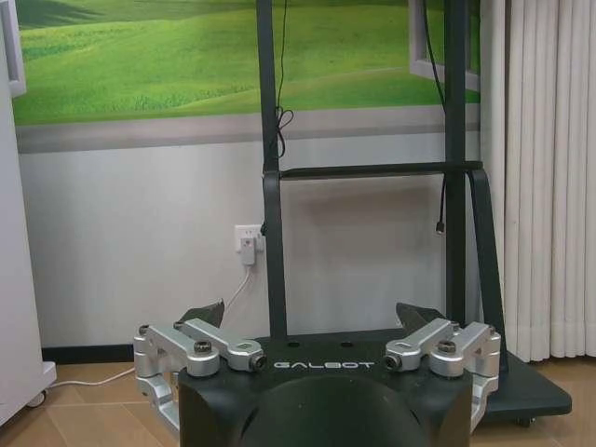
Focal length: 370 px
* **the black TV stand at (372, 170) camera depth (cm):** 82.7
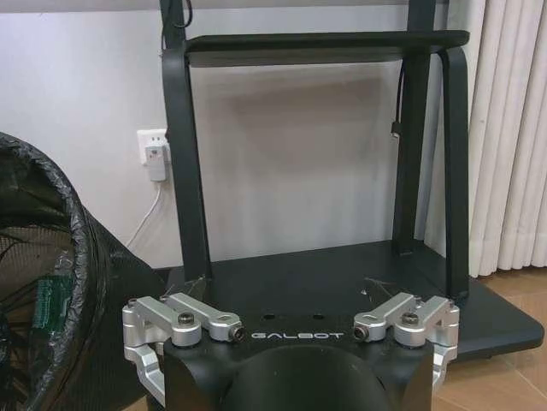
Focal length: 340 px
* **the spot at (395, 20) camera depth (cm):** 80.7
